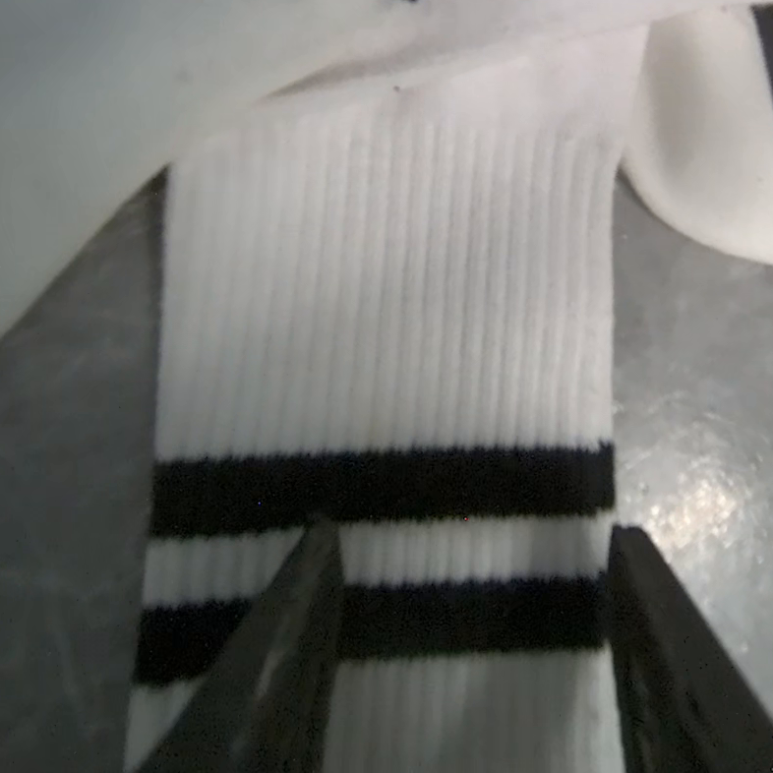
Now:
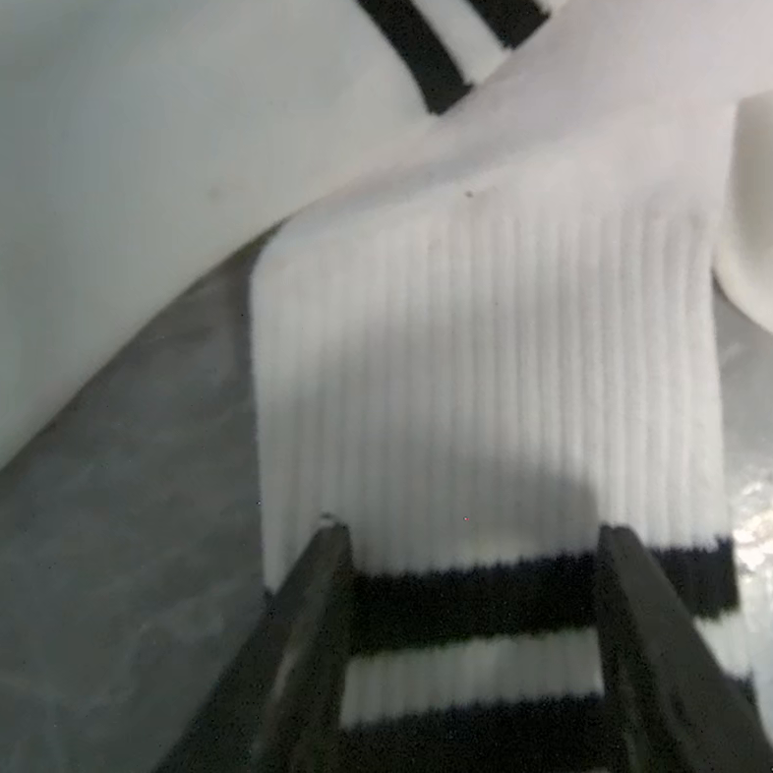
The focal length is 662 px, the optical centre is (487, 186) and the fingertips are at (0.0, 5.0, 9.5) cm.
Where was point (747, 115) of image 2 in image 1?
[659, 37]
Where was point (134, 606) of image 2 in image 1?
[134, 491]
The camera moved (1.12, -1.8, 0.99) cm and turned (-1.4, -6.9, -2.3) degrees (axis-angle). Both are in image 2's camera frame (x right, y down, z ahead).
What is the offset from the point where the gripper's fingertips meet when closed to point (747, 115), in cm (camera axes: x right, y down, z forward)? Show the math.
Same point in image 1: (659, 37)
Lens distortion: small
With the camera's turn undone = (659, 37) rotated by (1.4, 6.9, 2.3) degrees = (755, 22)
Disparity in y = 22 - 115 = -93 px
Pixels from centre = 22 - 186 = -164 px
Depth = (focal length × move down - pixels from centre × move ahead) / disparity = (662 × (-1.8) - (-164) × 0.99) / (-93) = (-1191.6 - (-162.36)) / (-93) = -1029.24 / (-93) = 11.1 cm
Right of the camera = (x - centre x) × depth / focal length = (747 - 487) × 11.1 / 662 = 4.4 cm
Down from the camera = (y - centre y) × depth / focal length = (115 - 186) × 11.1 / 662 = -1.2 cm
Offset = (right, down, depth) - fingertips = (4.4, -1.2, 11.1) - (0.0, 5.0, 9.5) = (4.4, -6.2, 1.6) cm
Between the fingers? no
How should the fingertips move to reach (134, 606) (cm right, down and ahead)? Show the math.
Same point in image 1: (134, 491)
Lens distortion: small
With the camera's turn undone = (134, 491) rotated by (1.4, 6.9, 2.3) degrees = (223, 444)
Disparity in y = 444 - 606 = -162 px
Pixels from centre = 444 - 186 = 258 px
Depth = (focal length × move down - pixels from centre × move ahead) / disparity = (662 × (-1.8) - 258 × 0.99) / (-162) = (-1191.6 - 255.42) / (-162) = -1447.02 / (-162) = 8.9 cm
Right of the camera ≈ -4.7 cm
Down from the camera ≈ 5.3 cm
Offset = (right, down, depth) - fingertips = (-4.7, 5.3, 8.9) - (0.0, 5.0, 9.5) = (-4.7, 0.3, -0.6) cm
Between the fingers? maybe
